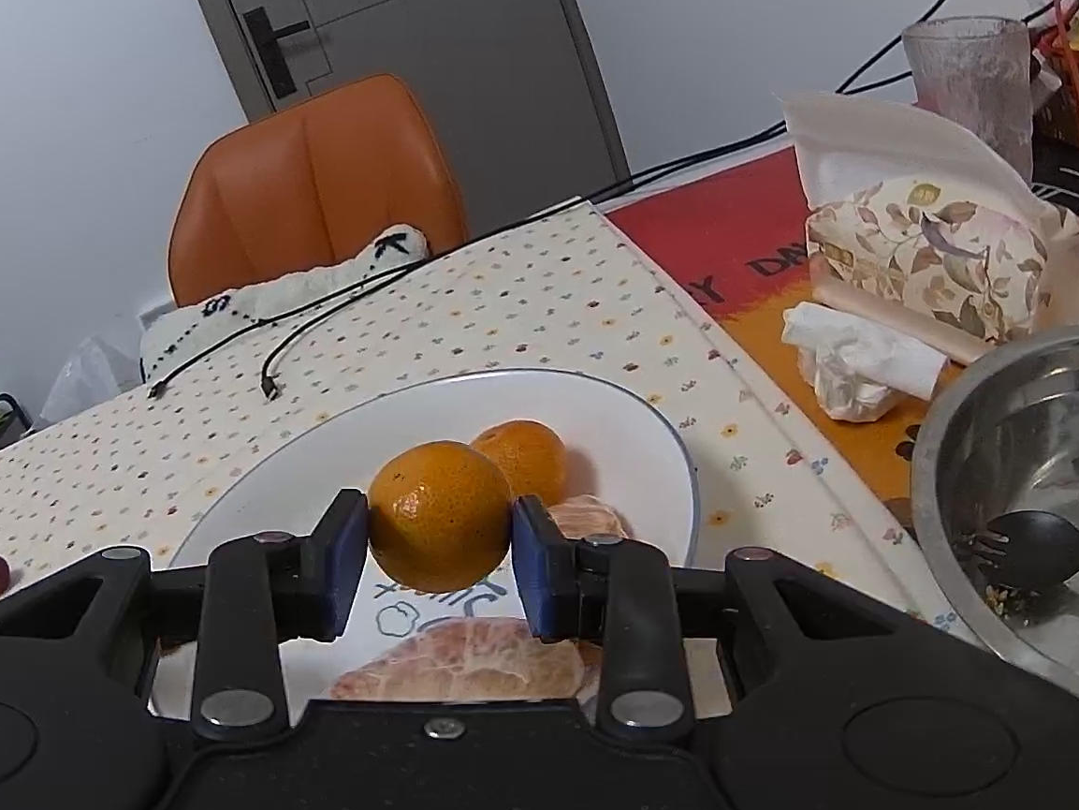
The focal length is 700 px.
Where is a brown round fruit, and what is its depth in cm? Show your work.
Pixel: (442, 505)
Edge pixels: (437, 442), (443, 591)
Size in the image = sqrt((443 - 437)**2 + (591 - 442)**2) = 149 px
Physical size ~ 3.1 cm
Distance = focal length * physical size / size in the image = 700 * 3.1 / 149 = 14.6 cm
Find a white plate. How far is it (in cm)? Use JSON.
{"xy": [629, 458], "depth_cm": 24.7}
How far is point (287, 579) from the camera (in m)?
0.095
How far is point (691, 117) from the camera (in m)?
1.330
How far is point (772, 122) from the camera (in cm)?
103.7
